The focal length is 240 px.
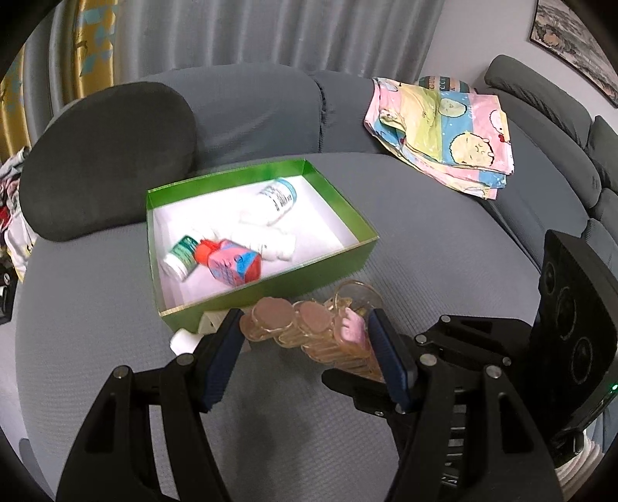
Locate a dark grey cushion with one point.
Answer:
(108,158)

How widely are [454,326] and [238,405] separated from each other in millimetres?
206

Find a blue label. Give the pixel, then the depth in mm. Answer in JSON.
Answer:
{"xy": [276, 201], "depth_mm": 328}

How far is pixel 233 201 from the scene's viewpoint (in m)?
0.353

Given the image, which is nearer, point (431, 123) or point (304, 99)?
point (304, 99)

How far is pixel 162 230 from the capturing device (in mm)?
308

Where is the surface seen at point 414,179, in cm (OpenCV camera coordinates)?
(29.0, -20.3, 59.2)

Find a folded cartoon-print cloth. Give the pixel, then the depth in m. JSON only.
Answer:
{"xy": [444, 131], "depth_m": 0.641}

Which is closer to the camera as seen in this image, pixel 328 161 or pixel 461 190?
pixel 328 161

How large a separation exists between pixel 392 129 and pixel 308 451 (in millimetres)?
729

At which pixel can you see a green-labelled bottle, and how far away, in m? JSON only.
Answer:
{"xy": [182, 259], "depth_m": 0.251}

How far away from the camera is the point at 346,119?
21.72 inches

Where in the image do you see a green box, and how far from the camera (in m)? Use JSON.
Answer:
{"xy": [348, 216], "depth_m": 0.326}

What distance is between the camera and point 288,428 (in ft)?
0.609

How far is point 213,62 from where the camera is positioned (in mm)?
593

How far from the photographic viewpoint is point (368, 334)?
4.14 inches

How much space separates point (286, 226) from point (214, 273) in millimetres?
137

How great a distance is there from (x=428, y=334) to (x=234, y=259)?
0.667ft

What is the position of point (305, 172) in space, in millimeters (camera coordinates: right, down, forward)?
(-8, -136, 385)

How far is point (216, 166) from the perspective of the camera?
0.451 meters

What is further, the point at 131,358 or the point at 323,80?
the point at 323,80

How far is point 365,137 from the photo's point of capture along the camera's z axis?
1.969ft
